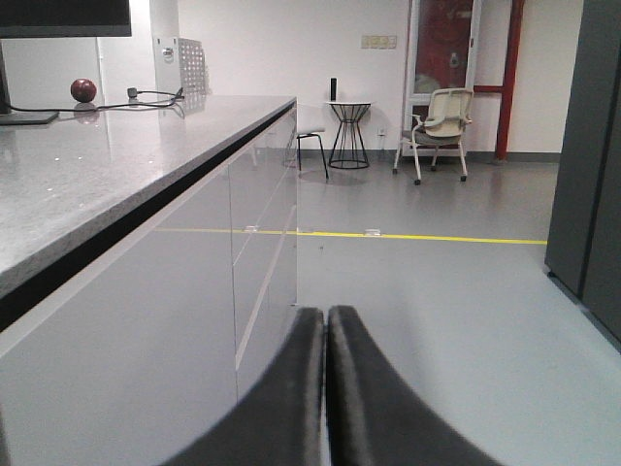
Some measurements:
Check which of pixel (334, 397) and pixel (586, 348) is farther from the camera.
=> Pixel (586, 348)
Is the gap between the camera and pixel (596, 77) smaller than 90 centimetres?
=> No
Which one's nearer, pixel (514, 285) or pixel (595, 267)?
=> Pixel (595, 267)
If you measured straight from pixel (586, 348) to pixel (410, 426) with a ruler, what would you get, in cm? Round it. Spell it out.
=> Two hundred twenty-two centimetres
